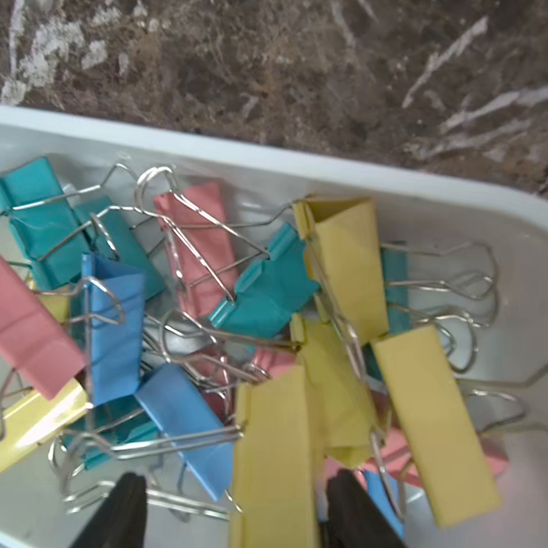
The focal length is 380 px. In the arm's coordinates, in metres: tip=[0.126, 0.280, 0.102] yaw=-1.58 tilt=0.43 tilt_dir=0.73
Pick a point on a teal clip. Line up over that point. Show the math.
Teal clip: at (41, 224)
Where the gripper would land: (288, 364)
Gap right in the image ≈ -0.107 m
Gap up in the image ≈ 0.062 m
Image right, in the arm's axes = (cos(yaw), sin(yaw)) = (cos(-1.58), sin(-1.58)) = (-0.009, -1.000)
Image up, in the arm's axes = (-sin(yaw), cos(yaw)) = (1.000, -0.009)
Move = gap right × image right + gap up × image up = -0.107 × (-0.009, -1.000) + 0.062 × (1.000, -0.009) = (0.063, 0.106) m
Target = tip + move = (0.126, 0.280) + (0.063, 0.106) = (0.189, 0.386) m
Length of the move = √(0.063² + 0.106²) = 0.123 m
Lined up before the move (within 0.02 m)? 0.123 ≥ 0.02, so no
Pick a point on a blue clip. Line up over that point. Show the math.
Blue clip: at (273, 289)
Where the gripper would land: (288, 364)
Gap right in the image ≈ -0.003 m
Gap up in the image ≈ 0.039 m
Image right, in the arm's axes = (cos(yaw), sin(yaw)) = (cos(-1.58), sin(-1.58)) = (-0.009, -1.000)
Image up, in the arm's axes = (-sin(yaw), cos(yaw)) = (1.000, -0.009)
Move = gap right × image right + gap up × image up = -0.003 × (-0.009, -1.000) + 0.039 × (1.000, -0.009) = (0.039, 0.003) m
Target = tip + move = (0.126, 0.280) + (0.039, 0.003) = (0.165, 0.283) m
Length of the move = √(0.039² + 0.003²) = 0.039 m
Lined up before the move (within 0.02 m)? 0.039 ≥ 0.02, so no
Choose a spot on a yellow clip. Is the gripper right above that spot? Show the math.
Yellow clip: at (419, 378)
Where the gripper would land: (288, 364)
Gap right in the image ≈ 0.046 m
Gap up in the image ≈ 0.024 m (measured in the arm's xy plane; from this camera angle, the point appears below the landing spot)
Image right, in the arm's axes = (cos(yaw), sin(yaw)) = (cos(-1.58), sin(-1.58)) = (-0.009, -1.000)
Image up, in the arm's axes = (-sin(yaw), cos(yaw)) = (1.000, -0.009)
Move = gap right × image right + gap up × image up = 0.046 × (-0.009, -1.000) + 0.024 × (1.000, -0.009) = (0.024, -0.046) m
Target = tip + move = (0.126, 0.280) + (0.024, -0.046) = (0.150, 0.234) m
Length of the move = √(0.024² + (-0.046)²) = 0.052 m
Lined up (within 0.02 m)? 0.052 ≥ 0.02, so no
